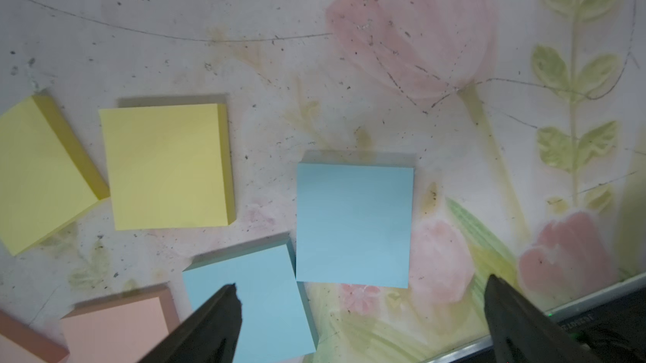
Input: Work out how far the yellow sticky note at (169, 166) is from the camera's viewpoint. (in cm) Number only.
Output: 17.3
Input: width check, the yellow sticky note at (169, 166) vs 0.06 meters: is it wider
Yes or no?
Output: yes
